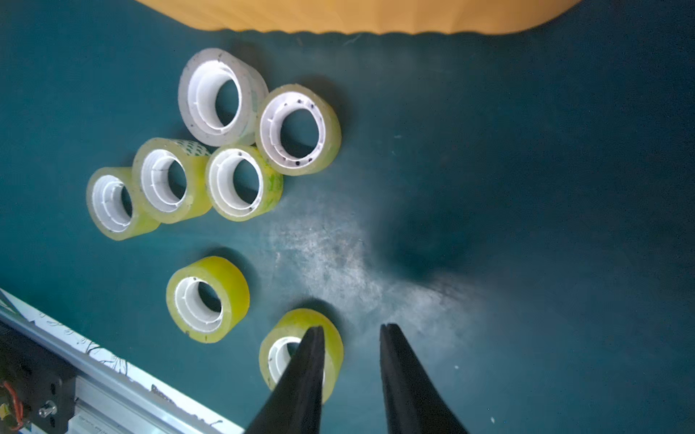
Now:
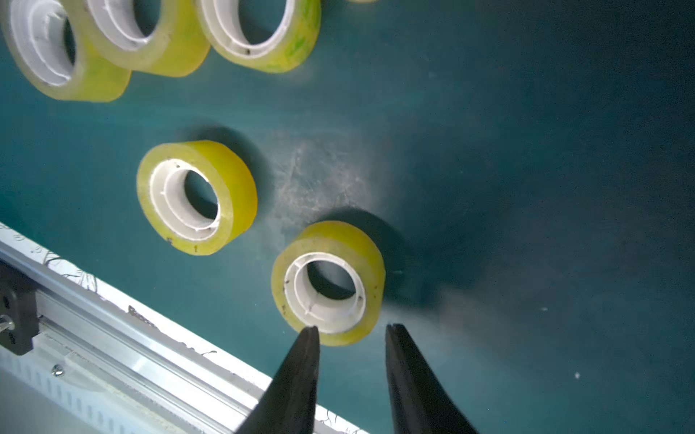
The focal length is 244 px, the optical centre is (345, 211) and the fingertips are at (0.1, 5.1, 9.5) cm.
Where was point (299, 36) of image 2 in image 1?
[268, 200]
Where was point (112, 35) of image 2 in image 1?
[155, 202]
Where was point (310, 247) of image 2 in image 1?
[283, 333]
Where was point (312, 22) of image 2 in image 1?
[276, 191]
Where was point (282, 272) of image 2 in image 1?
[266, 352]
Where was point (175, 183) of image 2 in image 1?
[192, 289]
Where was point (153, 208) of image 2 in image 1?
[176, 310]
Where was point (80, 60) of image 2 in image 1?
[134, 216]
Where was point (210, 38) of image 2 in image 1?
[215, 205]
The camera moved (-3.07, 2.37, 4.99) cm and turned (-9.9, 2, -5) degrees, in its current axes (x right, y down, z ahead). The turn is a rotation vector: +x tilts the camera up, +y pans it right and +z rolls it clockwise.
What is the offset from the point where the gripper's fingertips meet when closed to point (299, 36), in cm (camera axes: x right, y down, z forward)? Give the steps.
Match in image 1: (268, 200)
Lens distortion: small, but non-square pixels can throw off triangulation
Depth ≈ 8.6 cm
Right of the camera ≈ -1.6 cm
Down from the camera ≈ -5.7 cm
Offset = (right, down, depth) - fingertips = (-1.6, -5.7, 8.6) - (0.1, 5.1, 9.5) = (-1.7, -10.8, -0.9) cm
Between the fingers? no
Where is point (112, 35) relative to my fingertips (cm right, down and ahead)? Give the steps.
Match in image 1: (155, 202)
Lens distortion: small, but non-square pixels can throw off triangulation
Depth ≈ 9.6 cm
Right of the camera ≈ -9.2 cm
Down from the camera ≈ -6.5 cm
Offset = (right, down, depth) - fingertips = (-9.2, -6.5, 9.6) - (0.1, 5.1, 9.5) = (-9.3, -11.6, 0.1) cm
Between the fingers? no
